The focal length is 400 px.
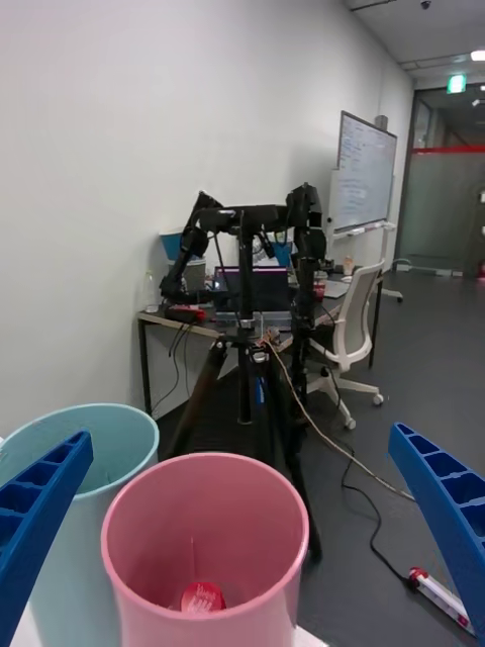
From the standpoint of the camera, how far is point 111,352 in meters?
1.91

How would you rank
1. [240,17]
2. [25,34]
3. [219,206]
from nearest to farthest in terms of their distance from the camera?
[219,206], [25,34], [240,17]

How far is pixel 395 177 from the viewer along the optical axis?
18.319ft

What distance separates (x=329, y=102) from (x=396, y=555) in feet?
11.18

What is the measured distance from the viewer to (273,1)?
2.47 m

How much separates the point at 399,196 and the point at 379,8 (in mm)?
2866

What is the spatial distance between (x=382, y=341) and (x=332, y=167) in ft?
5.51

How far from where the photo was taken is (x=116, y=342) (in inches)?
75.71

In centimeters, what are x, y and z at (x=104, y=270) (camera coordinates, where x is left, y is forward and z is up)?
(60.0, 177.8, 25.2)

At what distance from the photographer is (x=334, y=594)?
4.347 ft

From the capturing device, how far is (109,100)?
1632mm

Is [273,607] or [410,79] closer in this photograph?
[273,607]

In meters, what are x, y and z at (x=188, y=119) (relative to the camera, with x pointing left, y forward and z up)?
(0.257, 2.030, 1.065)

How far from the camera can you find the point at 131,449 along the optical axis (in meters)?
0.49

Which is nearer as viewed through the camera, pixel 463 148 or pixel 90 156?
pixel 90 156

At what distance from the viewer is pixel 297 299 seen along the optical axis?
0.83 metres

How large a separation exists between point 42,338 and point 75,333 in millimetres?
150
